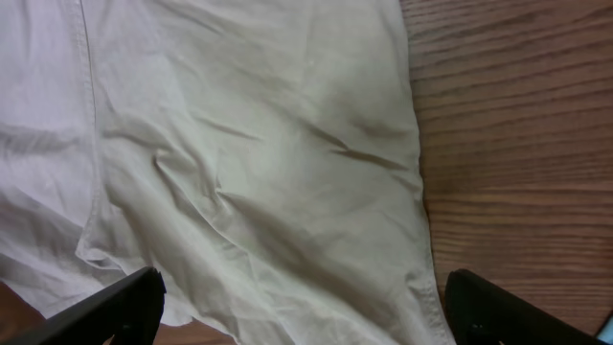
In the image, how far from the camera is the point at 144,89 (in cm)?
27.5

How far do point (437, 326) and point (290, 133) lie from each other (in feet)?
0.71

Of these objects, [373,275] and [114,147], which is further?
[114,147]

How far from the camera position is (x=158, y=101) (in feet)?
0.90

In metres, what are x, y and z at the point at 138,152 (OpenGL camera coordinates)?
(-0.157, 0.017, -0.294)

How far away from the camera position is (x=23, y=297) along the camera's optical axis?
1.273 ft

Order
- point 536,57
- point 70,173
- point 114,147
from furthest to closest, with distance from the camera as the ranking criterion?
point 70,173 > point 114,147 > point 536,57

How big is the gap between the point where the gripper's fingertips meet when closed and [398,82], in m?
0.18

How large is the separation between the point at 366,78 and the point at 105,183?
0.27 metres

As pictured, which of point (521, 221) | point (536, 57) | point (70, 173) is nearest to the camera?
point (536, 57)

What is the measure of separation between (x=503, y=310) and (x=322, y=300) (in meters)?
0.25

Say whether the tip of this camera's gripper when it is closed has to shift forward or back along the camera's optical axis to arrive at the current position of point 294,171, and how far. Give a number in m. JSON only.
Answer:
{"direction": "forward", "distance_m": 0.171}

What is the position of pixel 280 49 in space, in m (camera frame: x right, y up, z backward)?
(-0.018, 0.094, -0.241)

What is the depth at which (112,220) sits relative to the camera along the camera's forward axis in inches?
12.74

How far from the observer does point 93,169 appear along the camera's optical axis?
12.22 inches

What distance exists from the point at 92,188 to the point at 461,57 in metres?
0.36

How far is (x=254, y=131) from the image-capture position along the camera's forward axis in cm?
26.4

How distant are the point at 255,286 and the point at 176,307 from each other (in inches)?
3.89

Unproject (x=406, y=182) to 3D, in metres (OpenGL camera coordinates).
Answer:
(0.082, -0.009, -0.249)

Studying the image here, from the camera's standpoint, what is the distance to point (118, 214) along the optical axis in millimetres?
319

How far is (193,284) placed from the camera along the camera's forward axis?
12.79 inches

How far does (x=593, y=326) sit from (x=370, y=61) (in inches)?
10.91

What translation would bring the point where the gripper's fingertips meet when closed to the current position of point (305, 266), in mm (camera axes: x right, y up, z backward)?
(1, -54, -195)

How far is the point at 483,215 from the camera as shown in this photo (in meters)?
0.24

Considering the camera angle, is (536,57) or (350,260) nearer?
(536,57)

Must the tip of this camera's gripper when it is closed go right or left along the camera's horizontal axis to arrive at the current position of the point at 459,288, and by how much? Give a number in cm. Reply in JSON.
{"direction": "right", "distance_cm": 4.4}

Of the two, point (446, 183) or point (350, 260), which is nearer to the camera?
point (446, 183)
